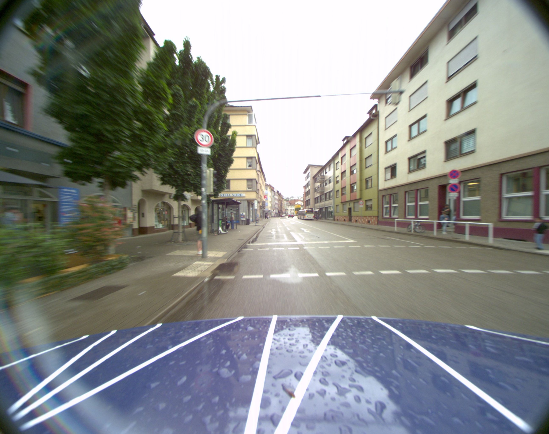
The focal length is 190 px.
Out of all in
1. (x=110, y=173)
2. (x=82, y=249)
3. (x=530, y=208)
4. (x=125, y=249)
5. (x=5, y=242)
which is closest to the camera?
(x=5, y=242)

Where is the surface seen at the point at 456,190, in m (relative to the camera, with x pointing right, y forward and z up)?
(10.98, 11.70, 1.76)

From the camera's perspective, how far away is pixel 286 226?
24244mm

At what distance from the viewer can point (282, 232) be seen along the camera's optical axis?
681 inches

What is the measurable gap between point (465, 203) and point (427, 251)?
861 centimetres

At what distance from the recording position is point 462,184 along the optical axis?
13325 mm

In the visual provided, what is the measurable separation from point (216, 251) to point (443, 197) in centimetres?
1721

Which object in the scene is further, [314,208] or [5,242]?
[314,208]

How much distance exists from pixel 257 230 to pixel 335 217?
26.8 metres

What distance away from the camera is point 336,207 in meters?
41.2

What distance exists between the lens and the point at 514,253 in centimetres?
835

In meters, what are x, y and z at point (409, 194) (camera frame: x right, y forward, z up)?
(13.09, 18.88, 2.44)

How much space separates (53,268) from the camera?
367 centimetres

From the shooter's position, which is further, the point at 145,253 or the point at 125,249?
the point at 125,249

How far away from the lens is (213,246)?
32.4 ft

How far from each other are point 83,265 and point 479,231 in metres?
19.2

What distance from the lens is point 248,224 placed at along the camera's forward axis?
2759 centimetres

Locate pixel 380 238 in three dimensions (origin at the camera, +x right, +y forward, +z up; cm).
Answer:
(698, 1289, -127)

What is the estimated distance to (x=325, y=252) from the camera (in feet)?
26.9

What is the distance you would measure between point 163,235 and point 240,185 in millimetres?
15619

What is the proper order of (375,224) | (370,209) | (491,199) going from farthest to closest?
(370,209), (375,224), (491,199)

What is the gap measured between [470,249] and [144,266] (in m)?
13.6

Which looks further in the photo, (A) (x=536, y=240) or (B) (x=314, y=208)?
(B) (x=314, y=208)
